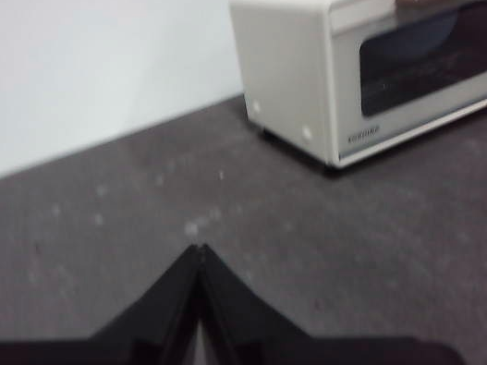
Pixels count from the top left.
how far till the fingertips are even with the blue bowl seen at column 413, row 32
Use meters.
about 0.330 meters
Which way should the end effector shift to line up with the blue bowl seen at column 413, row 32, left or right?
right
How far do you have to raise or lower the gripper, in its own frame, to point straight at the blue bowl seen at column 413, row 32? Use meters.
0.056 meters up
